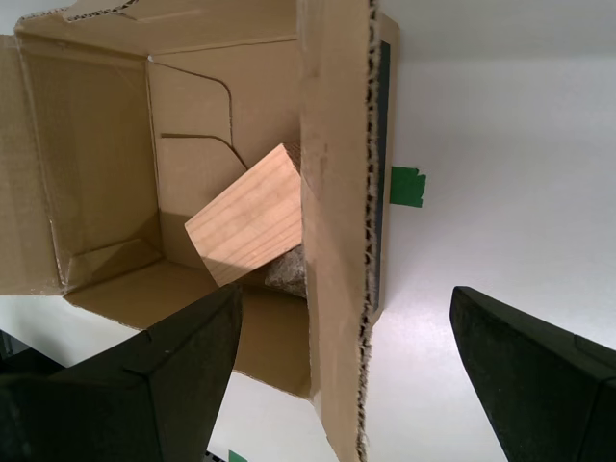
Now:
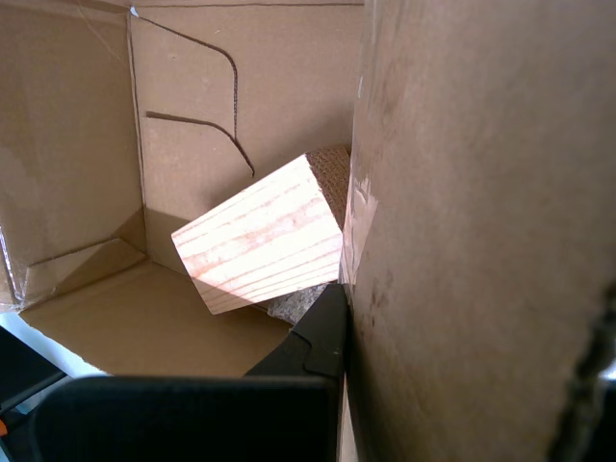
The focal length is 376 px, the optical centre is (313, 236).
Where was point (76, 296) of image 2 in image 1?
[107, 285]
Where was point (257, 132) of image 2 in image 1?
[248, 139]
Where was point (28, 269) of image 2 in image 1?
[71, 259]
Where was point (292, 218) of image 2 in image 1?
[276, 193]
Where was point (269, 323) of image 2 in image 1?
[267, 295]
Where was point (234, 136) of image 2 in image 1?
[230, 143]
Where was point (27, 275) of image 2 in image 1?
[70, 264]
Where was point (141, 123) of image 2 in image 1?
[156, 143]
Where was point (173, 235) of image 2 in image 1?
[186, 224]
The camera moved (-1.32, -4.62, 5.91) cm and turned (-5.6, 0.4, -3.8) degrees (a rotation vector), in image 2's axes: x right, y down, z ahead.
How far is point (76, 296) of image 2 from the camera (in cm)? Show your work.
In image 1: (107, 285)
Lens distortion: small
Without the rotation = (107, 285) rotated by (5.6, -0.4, 3.8) degrees = (103, 234)
Disparity in y = 234 - 296 = -62 px
Pixels from centre = 234 - 236 = -2 px
Depth = (focal length * move down - pixels from centre * move ahead) / disparity = (376 * (-4.62) - (-2) * 5.91) / (-62) = (-1737.12 - (-11.82)) / (-62) = -1725.3 / (-62) = 27.8 cm
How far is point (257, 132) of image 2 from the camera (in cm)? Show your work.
In image 1: (248, 139)
Lens distortion: small
Without the rotation = (248, 139) rotated by (5.6, -0.4, 3.8) degrees = (251, 94)
Disparity in y = 94 - 132 = -38 px
Pixels from centre = 94 - 236 = -142 px
Depth = (focal length * move down - pixels from centre * move ahead) / disparity = (376 * (-4.62) - (-142) * 5.91) / (-38) = (-1737.12 - (-839.22)) / (-38) = -897.9 / (-38) = 23.6 cm
